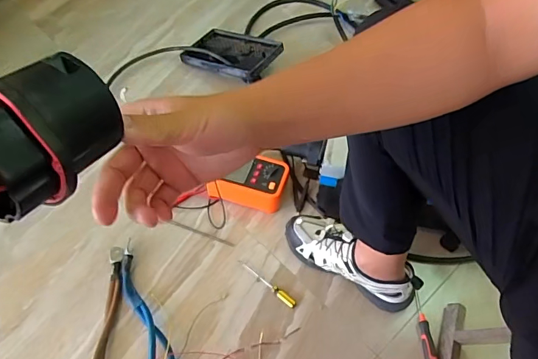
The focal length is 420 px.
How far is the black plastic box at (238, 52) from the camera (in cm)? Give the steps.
Opposite edges: (180, 58), (283, 47)
Actual span across the line of sight ≈ 28.6 cm
Span in the image = sqrt((283 - 180)^2 + (58 - 47)^2) = 104 px
Depth = focal length * actual span / span in the image = 420 * 28.6 / 104 = 115.5 cm
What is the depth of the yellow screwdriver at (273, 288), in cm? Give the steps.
Opposite edges: (242, 262), (294, 307)
Actual span across the line of sight ≈ 13.5 cm
Span in the image = sqrt((294 - 242)^2 + (307 - 262)^2) = 69 px
Depth = focal length * actual span / span in the image = 420 * 13.5 / 69 = 82.2 cm
